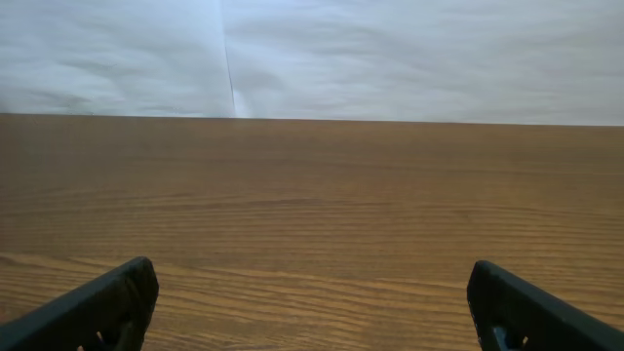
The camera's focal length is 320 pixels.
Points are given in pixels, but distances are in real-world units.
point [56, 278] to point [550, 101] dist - 771 mm
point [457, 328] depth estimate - 261 mm
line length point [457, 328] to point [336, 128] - 412 mm
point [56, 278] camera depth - 315 mm
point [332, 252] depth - 337 mm
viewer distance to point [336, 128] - 604 mm
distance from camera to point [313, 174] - 471 mm
